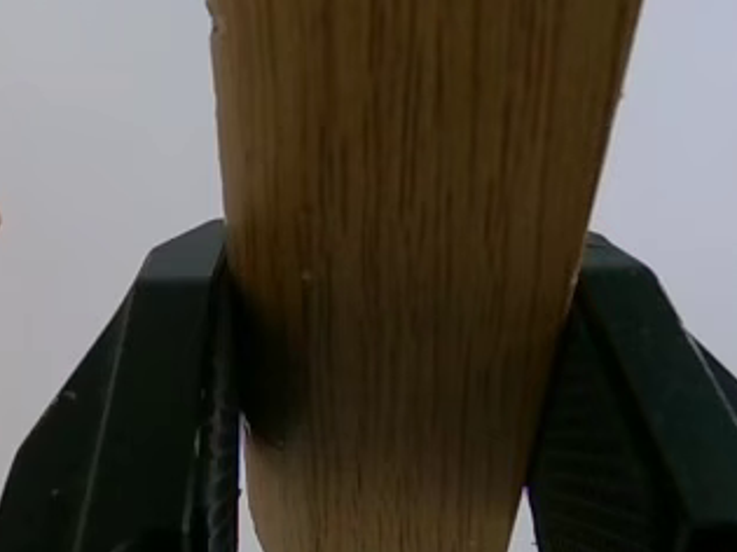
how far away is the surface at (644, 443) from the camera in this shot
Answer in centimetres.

I'd say 6.5 cm.

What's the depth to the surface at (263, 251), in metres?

The camera is 0.073 m from the surface at (263, 251).

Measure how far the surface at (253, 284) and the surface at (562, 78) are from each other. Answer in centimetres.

About 3.0 cm, straight-line.

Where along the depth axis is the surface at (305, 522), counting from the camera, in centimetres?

About 10.0 cm.

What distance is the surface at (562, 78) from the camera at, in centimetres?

It's about 6.4 cm away.

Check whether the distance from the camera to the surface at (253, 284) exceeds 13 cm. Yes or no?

No.

